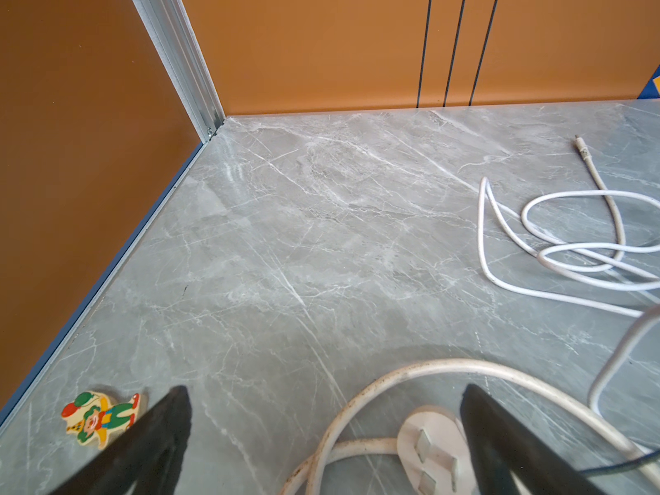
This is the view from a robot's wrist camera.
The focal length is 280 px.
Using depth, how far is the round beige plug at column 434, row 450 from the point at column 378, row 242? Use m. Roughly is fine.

0.15 metres.

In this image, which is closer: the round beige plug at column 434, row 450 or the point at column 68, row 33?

The round beige plug at column 434, row 450.

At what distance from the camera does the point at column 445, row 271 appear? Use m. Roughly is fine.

0.22 metres.

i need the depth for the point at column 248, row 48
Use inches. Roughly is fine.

16 inches.

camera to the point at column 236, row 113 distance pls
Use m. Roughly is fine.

0.47 metres.

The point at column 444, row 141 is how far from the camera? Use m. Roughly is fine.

0.33 metres.

